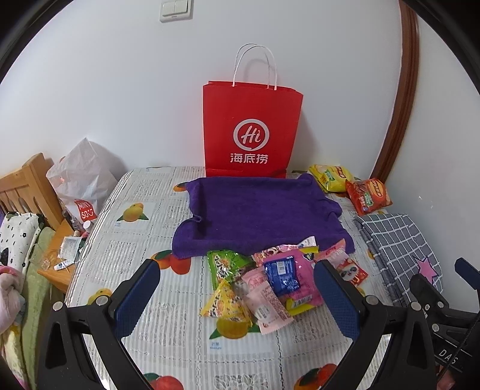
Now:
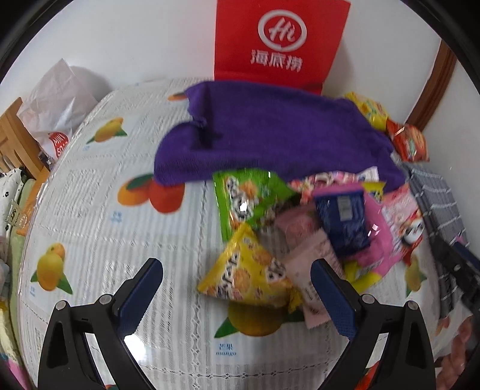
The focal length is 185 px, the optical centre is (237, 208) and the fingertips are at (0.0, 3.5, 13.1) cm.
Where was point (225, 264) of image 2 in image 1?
[214, 299]
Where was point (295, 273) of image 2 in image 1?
[251, 304]
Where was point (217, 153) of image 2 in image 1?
[208, 240]
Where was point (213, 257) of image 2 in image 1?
[208, 297]
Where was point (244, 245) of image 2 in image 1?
[223, 290]
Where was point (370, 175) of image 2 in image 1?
[308, 242]
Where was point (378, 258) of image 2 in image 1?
[307, 294]
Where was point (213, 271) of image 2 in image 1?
[208, 304]
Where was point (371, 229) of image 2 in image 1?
[300, 278]
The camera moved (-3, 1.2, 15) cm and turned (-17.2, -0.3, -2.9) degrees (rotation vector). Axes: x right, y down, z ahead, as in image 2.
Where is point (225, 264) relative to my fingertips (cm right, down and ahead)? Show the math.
In image 1: (214, 299)
Lens distortion: too large to triangulate
Depth by eye ~ 14.0 cm
Right of the camera ~ -0.9 cm
Down from the camera ~ 4.4 cm
Offset = (right, down, depth) - fingertips = (-0.9, 4.4, 14.0) - (0.0, 3.5, 13.1) = (-0.9, 0.9, 0.9) cm
Would the fingertips close on that exact spot? maybe
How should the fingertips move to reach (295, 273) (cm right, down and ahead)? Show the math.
In image 1: (251, 304)
Lens distortion: large, but it has little effect on this depth
With the camera's turn undone = (251, 304) rotated by (17.2, 0.3, 2.9) degrees = (247, 242)
Shift in x = 247 - 295 = -48 px
Pixels from centre = 247 - 237 = 10 px
Depth = (focal length * move right - pixels from centre * move ahead) / shift = (185 * (-3) - 10 * 15) / (-48) = (-555 - 150) / (-48) = -705 / (-48) = 14.7 cm
Right of the camera ~ 5.0 cm
Down from the camera ~ 5.6 cm
Offset = (right, down, depth) - fingertips = (5.0, 5.6, 14.7) - (0.0, 3.5, 13.1) = (5.0, 2.1, 1.6) cm
Would the fingertips close on that exact spot? no
